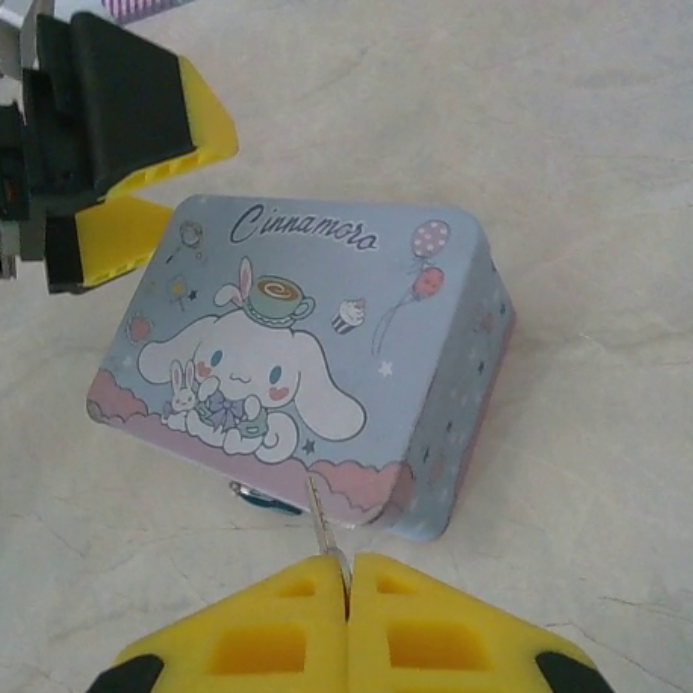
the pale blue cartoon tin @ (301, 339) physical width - 18 centimetres.
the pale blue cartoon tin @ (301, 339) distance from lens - 24 centimetres.
